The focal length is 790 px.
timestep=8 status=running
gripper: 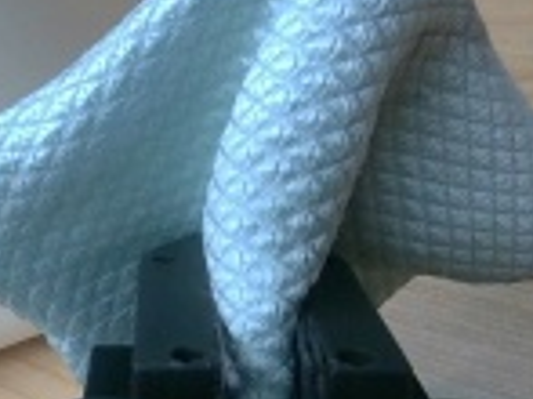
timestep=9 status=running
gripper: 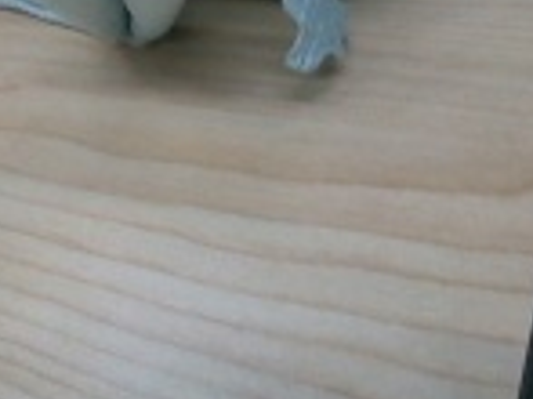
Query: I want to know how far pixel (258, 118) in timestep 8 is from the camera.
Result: 89 mm
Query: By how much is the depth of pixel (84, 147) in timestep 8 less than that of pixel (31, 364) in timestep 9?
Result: 55 mm
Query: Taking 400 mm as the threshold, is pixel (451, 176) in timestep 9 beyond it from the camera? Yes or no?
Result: no
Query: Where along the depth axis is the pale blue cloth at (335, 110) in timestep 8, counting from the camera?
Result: 89 mm
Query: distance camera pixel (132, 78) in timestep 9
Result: 202 mm
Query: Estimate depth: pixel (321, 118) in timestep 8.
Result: 88 mm
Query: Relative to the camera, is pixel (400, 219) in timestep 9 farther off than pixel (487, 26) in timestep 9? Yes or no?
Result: no
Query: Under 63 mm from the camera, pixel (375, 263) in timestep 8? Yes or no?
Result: no
